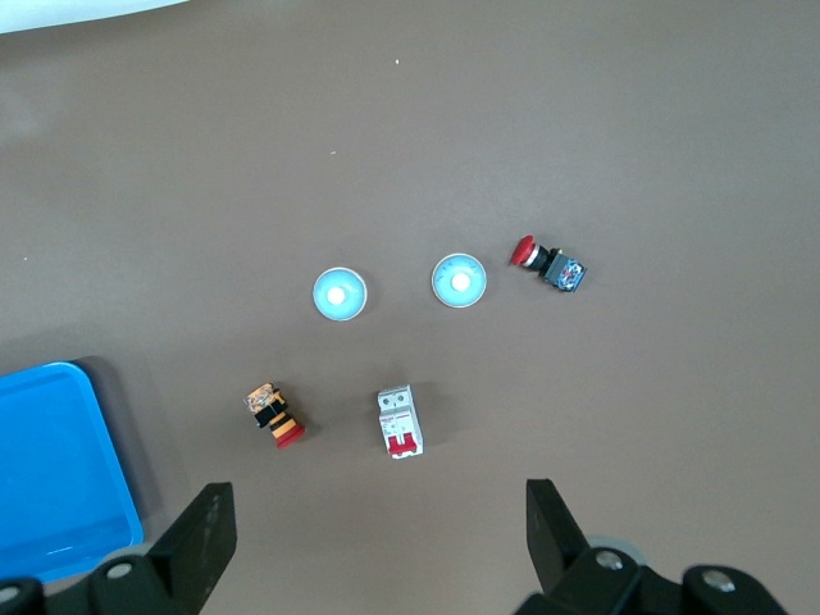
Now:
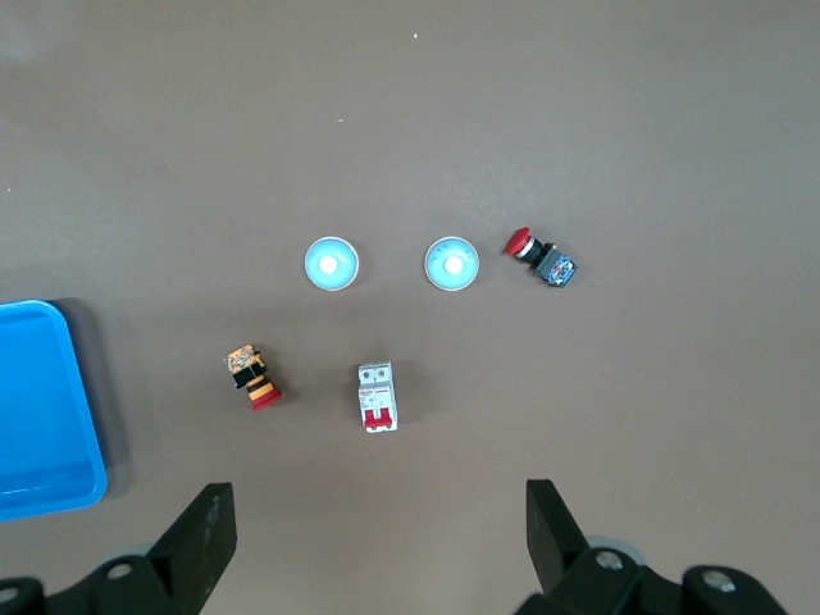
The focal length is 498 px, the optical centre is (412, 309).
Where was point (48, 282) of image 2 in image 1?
[69, 343]
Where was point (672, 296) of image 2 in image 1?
[688, 287]
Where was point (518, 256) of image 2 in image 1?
[525, 265]
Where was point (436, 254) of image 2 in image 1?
[442, 273]
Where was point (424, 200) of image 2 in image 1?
[424, 220]
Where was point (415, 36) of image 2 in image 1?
[397, 62]
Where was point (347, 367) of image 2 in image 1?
[367, 395]
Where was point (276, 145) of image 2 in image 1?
[273, 184]
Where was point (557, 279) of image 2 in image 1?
[568, 284]
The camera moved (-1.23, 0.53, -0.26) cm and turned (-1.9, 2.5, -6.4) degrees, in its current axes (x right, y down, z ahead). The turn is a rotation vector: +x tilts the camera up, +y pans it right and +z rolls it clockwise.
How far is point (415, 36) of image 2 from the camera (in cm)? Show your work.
Same point in image 1: (397, 62)
Lens distortion: small
Corrected for the turn = (397, 62) rotated by (1.9, -2.5, 6.4) degrees = (404, 39)
Shift in x = 404 - 415 = -11 px
Pixels from centre = 404 - 412 = -8 px
Depth = (focal length · move right - pixels from centre · move ahead) / shift = (498 · (-1.23) - (-8) · (-0.26)) / (-11) = (-612.54 - 2.08) / (-11) = -614.62 / (-11) = 55.9 cm
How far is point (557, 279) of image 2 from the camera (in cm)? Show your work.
Same point in image 1: (568, 284)
Lens distortion: small
Corrected for the turn = (568, 284) rotated by (1.9, -2.5, 6.4) degrees = (547, 284)
Shift in x = 547 - 557 = -10 px
Pixels from centre = 547 - 412 = 135 px
Depth = (focal length · move right - pixels from centre · move ahead) / shift = (498 · (-1.23) - 135 · (-0.26)) / (-10) = (-612.54 - (-35.1)) / (-10) = -577.44 / (-10) = 57.7 cm
